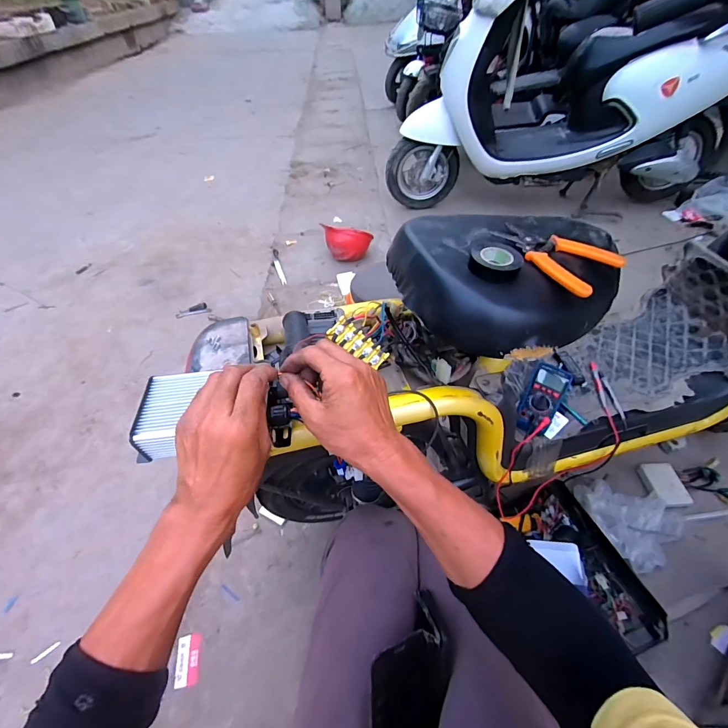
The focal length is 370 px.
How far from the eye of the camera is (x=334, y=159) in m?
2.491

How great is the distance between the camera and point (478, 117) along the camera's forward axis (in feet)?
5.161

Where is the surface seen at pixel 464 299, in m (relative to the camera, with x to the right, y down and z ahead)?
(0.119, -0.075, 0.435)

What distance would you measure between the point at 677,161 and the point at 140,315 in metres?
2.269

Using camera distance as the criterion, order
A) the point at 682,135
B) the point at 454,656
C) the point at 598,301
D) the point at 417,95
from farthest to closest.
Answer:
the point at 417,95, the point at 682,135, the point at 598,301, the point at 454,656

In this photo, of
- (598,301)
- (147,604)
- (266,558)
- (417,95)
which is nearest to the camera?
(147,604)

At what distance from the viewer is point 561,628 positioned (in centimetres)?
29.3

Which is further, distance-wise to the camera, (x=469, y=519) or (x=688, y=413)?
(x=688, y=413)

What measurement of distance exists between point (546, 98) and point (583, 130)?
24.74 inches

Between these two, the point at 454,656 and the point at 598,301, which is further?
the point at 598,301

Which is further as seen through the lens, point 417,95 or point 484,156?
point 417,95

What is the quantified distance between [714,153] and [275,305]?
1895mm

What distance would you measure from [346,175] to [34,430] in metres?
2.013

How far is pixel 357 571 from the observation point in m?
0.464

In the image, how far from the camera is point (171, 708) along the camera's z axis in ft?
2.302

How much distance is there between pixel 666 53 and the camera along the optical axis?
127.6cm

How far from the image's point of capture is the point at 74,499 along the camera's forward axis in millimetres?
991

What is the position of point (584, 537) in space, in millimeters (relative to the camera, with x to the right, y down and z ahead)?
(521, 410, 852)

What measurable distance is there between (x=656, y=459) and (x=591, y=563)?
38.4cm

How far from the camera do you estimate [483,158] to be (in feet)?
5.365

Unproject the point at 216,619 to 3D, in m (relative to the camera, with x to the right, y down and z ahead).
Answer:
(-0.334, 0.581, 0.814)

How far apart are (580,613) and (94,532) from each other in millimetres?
1109

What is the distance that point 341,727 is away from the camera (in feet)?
1.240
